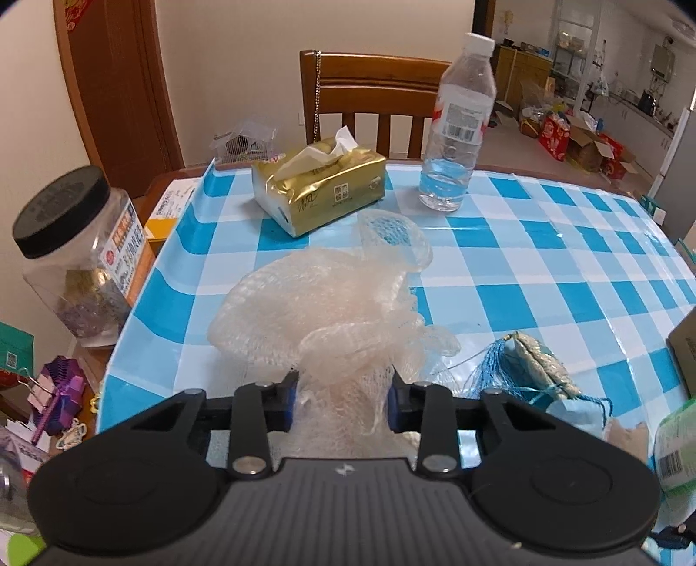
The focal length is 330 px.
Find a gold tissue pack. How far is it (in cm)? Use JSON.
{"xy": [320, 190], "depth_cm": 32.8}
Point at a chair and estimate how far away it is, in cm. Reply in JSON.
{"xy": [370, 100], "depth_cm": 66.3}
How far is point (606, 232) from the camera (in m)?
0.400
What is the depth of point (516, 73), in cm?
259.7
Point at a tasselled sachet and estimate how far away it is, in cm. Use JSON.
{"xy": [535, 366], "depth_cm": 22.2}
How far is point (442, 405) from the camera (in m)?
0.086
